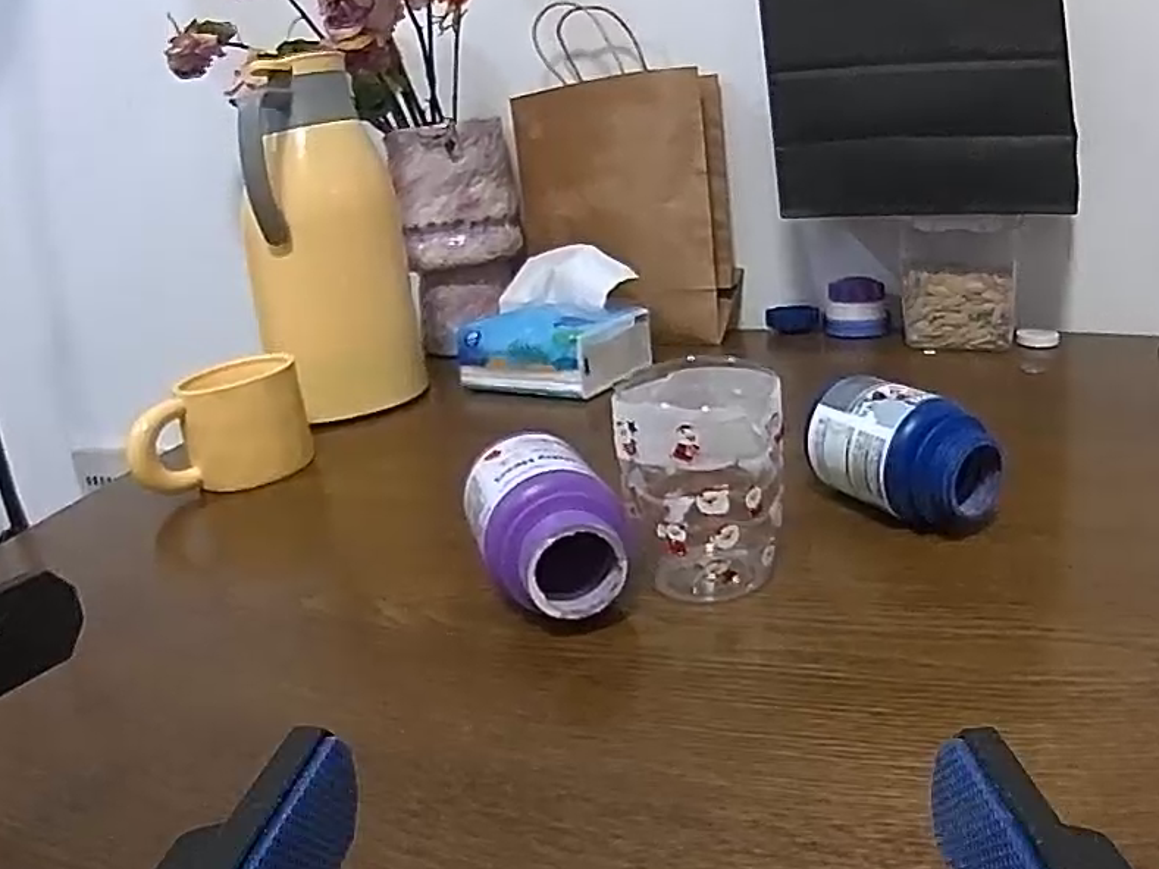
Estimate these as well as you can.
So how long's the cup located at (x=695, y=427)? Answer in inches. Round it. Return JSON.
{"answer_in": 4}
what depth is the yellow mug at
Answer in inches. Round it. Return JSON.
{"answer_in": 23}
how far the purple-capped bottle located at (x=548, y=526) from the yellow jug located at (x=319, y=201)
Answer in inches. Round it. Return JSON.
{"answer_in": 18}
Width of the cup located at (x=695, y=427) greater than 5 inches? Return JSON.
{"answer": false}
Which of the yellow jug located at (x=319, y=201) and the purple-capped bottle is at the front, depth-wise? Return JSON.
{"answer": "purple-capped bottle"}
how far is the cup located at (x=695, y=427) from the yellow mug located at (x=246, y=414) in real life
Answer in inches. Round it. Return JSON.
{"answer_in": 15}
